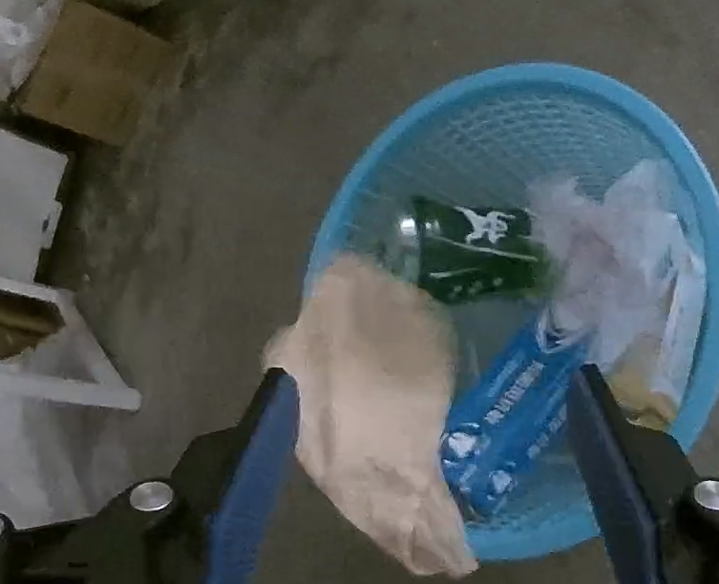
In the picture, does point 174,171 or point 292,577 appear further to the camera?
point 174,171

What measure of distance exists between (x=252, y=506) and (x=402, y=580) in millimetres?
521

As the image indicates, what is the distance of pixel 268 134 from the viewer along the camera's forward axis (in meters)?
0.84

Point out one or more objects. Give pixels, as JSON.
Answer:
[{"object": "round blue mesh basket", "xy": [710, 222]}]

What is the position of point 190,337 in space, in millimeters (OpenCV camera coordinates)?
(-265, 73, 890)

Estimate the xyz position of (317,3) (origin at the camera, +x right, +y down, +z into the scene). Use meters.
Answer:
(-0.075, -0.446, 0.834)

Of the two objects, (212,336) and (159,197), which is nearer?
(212,336)

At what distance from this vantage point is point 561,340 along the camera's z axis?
0.912 ft

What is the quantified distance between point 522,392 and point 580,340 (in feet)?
0.13

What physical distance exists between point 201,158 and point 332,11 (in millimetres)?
347

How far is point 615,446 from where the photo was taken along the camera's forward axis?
88 mm

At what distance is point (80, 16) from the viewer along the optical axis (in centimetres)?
110.7

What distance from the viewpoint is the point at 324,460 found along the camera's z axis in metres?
0.29

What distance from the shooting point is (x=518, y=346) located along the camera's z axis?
0.29 metres

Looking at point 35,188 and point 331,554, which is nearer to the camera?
point 331,554

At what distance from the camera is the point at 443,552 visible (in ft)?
0.82

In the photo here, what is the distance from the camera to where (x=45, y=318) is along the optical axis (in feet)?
4.74

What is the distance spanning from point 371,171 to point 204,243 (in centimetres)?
61.2
